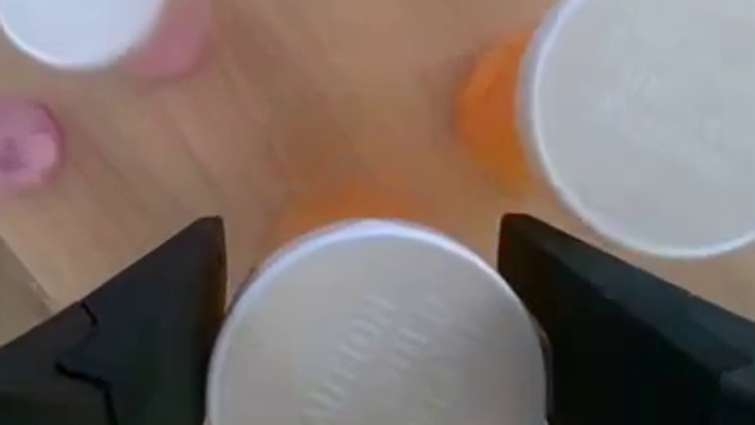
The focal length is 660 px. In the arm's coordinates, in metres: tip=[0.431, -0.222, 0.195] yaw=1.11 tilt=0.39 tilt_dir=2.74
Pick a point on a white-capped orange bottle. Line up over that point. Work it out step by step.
White-capped orange bottle: at (377, 360)
Spot straight below the gripper: (374, 241)
Error right in the picture ~ -0.002 m
Error up in the picture ~ -0.010 m
Picture right, in the arm's axes = (cos(yaw), sin(yaw)) = (cos(1.11), sin(1.11)) = (0.445, 0.896)
Picture up, in the arm's axes = (-sin(yaw), cos(yaw)) = (-0.896, 0.445)
Move = error right * picture right + error up * picture up = -0.002 * (0.445, 0.896) + (-0.010) * (-0.896, 0.445) = (0.008, -0.006) m
Target = tip + move = (0.431, -0.222) + (0.008, -0.006) = (0.439, -0.228) m
Distance to move = sqrt(0.008**2 + (-0.006)**2) = 0.010 m
Lined up before moving (within 0.02 m)? 0.010 < 0.02, so yes
